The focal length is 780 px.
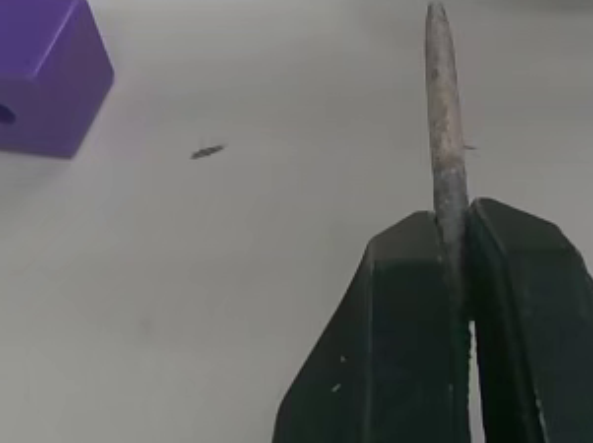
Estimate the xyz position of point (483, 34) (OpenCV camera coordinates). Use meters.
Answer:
(0.051, -0.052, 0.208)

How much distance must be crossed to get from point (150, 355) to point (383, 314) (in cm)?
9.9

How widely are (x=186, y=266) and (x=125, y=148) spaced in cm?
3.9

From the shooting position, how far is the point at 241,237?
17.7 centimetres

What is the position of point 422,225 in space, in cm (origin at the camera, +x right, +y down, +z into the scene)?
(1.5, 0.0, 9.2)

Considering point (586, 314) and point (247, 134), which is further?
point (247, 134)

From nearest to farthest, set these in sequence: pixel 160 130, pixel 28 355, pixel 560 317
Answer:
pixel 560 317 → pixel 28 355 → pixel 160 130

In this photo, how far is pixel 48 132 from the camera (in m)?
0.19

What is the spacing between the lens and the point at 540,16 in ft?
0.69

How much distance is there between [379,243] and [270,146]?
0.355 ft

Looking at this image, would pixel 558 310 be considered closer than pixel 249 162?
Yes

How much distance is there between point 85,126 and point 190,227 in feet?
0.14

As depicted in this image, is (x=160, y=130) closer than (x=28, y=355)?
No

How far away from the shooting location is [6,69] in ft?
0.58

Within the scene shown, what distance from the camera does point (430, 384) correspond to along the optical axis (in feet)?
0.21

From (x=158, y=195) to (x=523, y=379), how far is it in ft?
0.44

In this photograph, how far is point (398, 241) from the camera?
0.283ft

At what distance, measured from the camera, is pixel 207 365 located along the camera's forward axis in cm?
16.0

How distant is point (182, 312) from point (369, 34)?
0.09 metres

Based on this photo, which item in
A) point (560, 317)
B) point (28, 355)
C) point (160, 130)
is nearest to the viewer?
point (560, 317)

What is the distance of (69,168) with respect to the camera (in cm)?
19.3

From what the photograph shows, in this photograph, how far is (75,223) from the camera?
18.4 cm

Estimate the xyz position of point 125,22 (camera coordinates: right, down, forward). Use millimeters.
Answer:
(-48, -56, 221)
